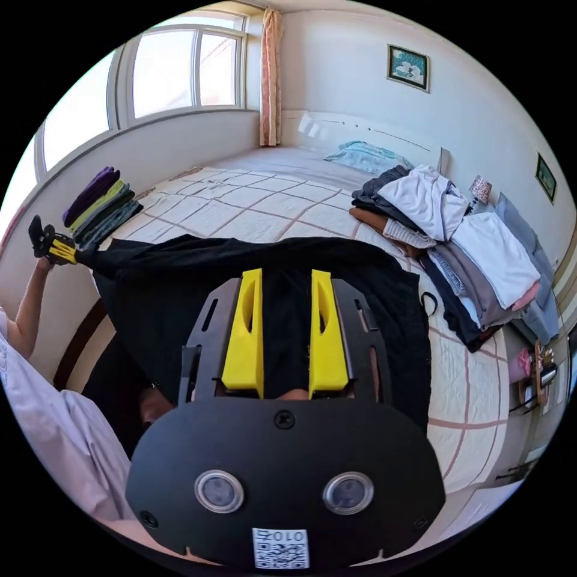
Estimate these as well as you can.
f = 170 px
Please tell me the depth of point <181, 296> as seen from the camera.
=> 11.2 inches from the camera.
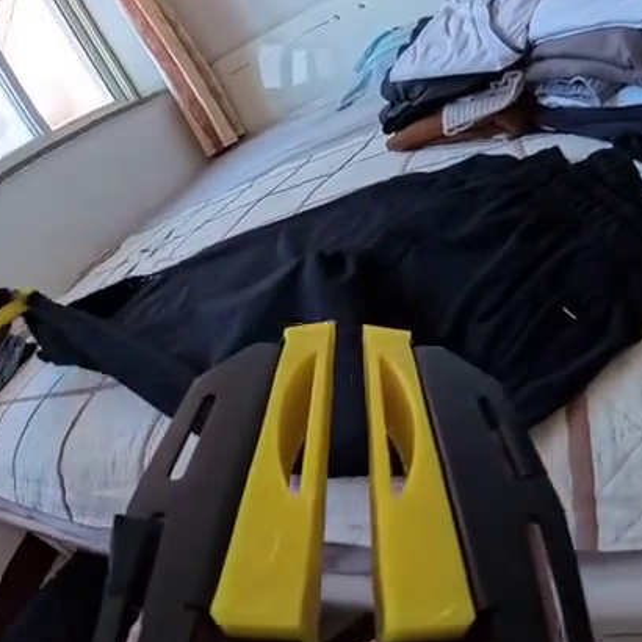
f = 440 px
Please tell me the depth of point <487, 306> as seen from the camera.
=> 10.0 inches from the camera.
